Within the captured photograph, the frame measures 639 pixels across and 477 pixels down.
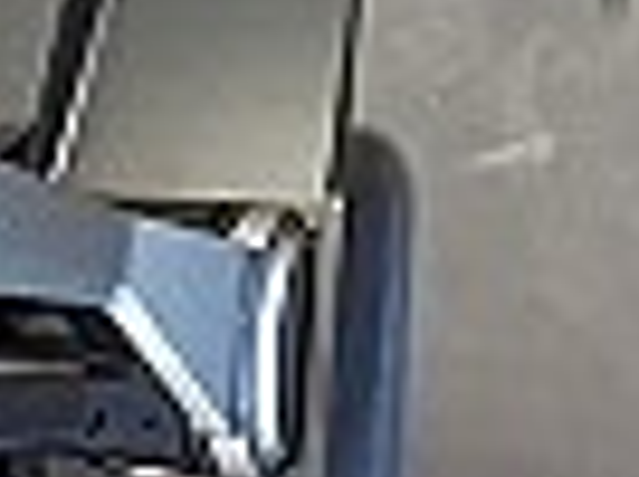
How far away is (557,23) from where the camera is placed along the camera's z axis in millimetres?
443

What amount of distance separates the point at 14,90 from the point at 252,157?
157 millimetres

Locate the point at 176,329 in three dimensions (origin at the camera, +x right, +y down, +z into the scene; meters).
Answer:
(-0.051, 0.032, 0.304)

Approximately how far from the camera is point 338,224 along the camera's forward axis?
396 mm

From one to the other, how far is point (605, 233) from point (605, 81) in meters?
0.078

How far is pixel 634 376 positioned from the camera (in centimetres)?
39.3

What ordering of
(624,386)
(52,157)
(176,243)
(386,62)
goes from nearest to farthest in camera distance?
(176,243)
(624,386)
(386,62)
(52,157)

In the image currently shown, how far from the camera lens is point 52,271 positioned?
23.5 cm

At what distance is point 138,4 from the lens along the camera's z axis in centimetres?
55.5

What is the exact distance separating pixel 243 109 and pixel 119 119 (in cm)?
8.3

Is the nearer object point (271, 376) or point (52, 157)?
point (271, 376)

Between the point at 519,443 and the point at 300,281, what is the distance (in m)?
0.120

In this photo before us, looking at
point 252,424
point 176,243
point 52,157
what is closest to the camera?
point 176,243

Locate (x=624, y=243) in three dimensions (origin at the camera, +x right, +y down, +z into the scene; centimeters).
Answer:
(13.9, 0.1, 40.9)

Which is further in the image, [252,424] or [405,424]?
[405,424]

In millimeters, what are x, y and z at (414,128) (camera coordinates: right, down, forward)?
(48, -56, 441)

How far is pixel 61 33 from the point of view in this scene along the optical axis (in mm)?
525

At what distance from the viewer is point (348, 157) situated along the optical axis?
17.49 inches

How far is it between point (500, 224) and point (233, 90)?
184 mm

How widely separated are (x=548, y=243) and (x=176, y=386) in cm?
19.4

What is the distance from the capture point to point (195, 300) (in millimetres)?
316

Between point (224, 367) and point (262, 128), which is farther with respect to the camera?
point (262, 128)

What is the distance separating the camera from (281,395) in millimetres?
359
